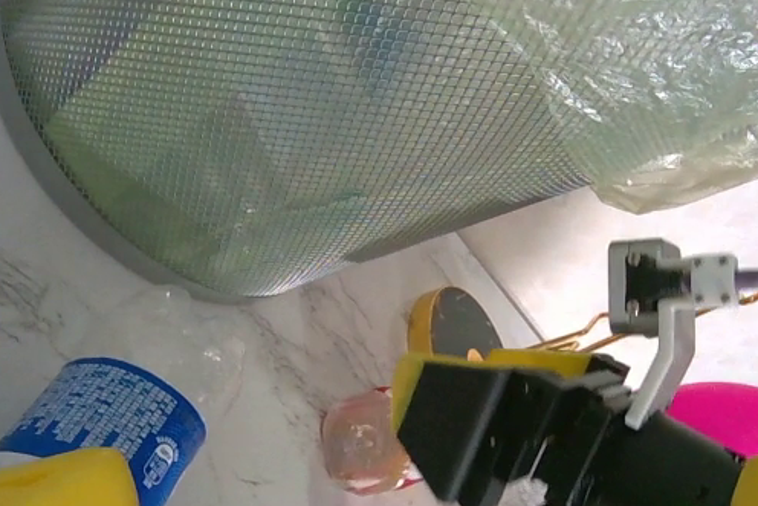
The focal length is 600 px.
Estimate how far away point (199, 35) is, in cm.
19.8
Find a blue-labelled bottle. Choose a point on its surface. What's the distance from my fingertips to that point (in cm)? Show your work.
Where the fingertips would meet: at (433, 483), depth ≈ 9.5 cm
Blue-labelled bottle: at (93, 421), depth ≈ 19.0 cm
Forward = object depth − fingertip depth = 19.0 − 9.5 = 9.5 cm
Right of the fingertips ≈ -10.8 cm
Down from the fingertips ≈ 1.0 cm
Distance = √(forward² + right² + down²) = √(9.5² + (-10.8)² + 1.0²) = 14.4 cm
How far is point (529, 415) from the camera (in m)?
0.23
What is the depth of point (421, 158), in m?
0.22
